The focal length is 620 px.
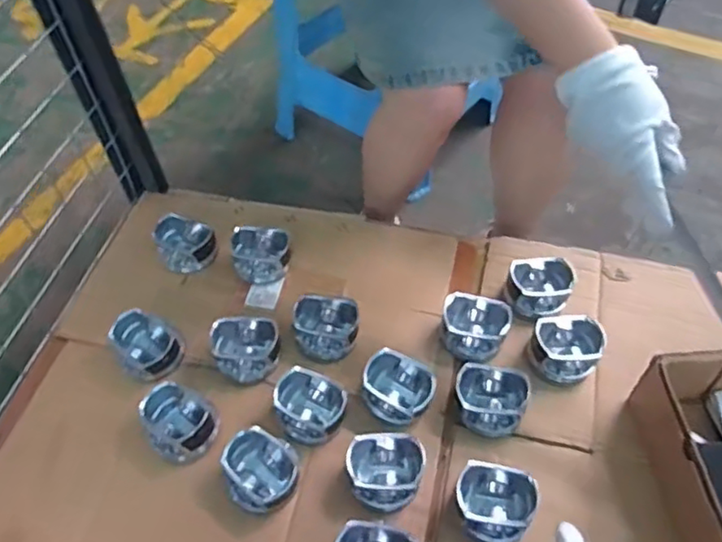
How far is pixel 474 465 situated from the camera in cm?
60.5

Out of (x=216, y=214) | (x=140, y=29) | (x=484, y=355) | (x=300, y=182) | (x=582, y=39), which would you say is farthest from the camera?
(x=140, y=29)

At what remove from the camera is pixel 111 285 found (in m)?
0.82

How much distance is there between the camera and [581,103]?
1.744 ft

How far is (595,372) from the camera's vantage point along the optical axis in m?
0.71

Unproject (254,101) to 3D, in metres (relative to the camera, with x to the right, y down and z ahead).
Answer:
(-0.240, -0.383, 1.397)

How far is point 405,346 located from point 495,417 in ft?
0.45

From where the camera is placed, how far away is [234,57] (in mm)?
1467

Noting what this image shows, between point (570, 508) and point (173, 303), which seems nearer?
point (570, 508)

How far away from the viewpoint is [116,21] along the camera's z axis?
1.54 meters

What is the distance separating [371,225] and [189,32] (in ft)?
3.07

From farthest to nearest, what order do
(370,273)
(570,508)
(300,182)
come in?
(300,182), (370,273), (570,508)

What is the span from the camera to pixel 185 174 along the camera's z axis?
3.796ft

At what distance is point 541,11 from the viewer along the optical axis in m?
0.53

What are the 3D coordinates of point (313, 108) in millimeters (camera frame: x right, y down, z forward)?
(-88, -299, 1141)

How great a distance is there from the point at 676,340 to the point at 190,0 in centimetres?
138.5

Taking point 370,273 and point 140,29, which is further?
point 140,29

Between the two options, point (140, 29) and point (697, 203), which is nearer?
point (697, 203)

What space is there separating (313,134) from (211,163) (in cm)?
21.1

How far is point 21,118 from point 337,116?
0.70 metres

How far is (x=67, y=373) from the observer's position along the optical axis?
2.385 ft

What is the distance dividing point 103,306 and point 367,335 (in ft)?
1.14

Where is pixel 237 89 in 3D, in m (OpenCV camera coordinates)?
(-0.284, -0.416, 1.416)
